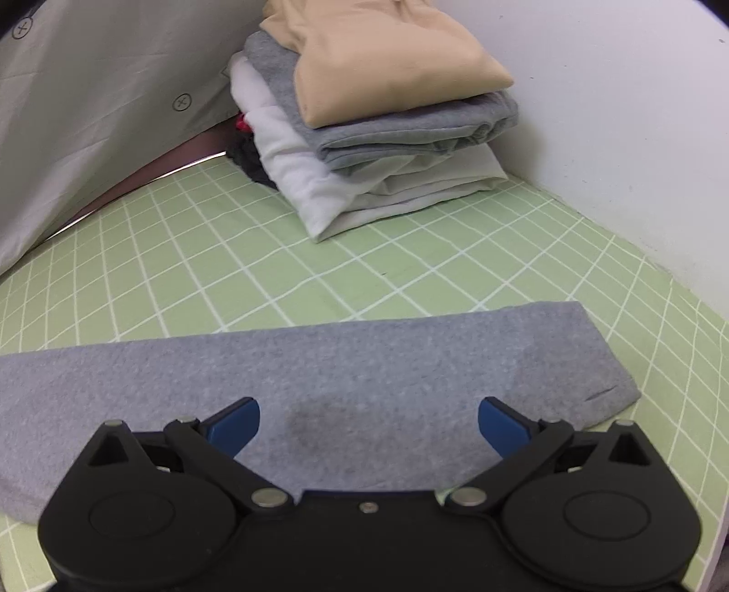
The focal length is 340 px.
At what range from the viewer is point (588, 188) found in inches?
13.19

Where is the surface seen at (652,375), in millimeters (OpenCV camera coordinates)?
(225, 48, 200)

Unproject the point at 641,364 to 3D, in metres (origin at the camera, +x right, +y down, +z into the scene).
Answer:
(0.216, 0.040, 0.206)

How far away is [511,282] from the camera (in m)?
0.260

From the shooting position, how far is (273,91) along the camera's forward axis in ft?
0.926

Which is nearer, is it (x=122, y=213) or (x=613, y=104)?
(x=613, y=104)

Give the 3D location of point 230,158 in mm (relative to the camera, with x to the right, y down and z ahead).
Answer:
(-201, -222, 413)

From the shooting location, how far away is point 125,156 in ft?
1.045

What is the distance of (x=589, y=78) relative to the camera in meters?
0.250

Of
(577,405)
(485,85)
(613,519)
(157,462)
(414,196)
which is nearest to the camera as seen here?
(613,519)

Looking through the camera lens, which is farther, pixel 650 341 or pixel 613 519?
pixel 650 341

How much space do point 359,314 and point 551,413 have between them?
0.455 ft

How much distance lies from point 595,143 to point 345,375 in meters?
0.378

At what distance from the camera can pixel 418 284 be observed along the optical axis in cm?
25.1

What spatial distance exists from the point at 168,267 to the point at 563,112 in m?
0.456

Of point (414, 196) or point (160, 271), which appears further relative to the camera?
point (414, 196)

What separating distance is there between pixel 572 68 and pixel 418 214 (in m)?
0.268

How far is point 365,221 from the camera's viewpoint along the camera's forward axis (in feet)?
0.977

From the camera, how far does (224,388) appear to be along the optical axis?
7.02 inches

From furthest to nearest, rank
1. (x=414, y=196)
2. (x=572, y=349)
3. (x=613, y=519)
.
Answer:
(x=414, y=196) → (x=572, y=349) → (x=613, y=519)

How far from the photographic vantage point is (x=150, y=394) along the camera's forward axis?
0.170m

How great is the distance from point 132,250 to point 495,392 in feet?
1.114

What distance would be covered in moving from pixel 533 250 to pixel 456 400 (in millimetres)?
191
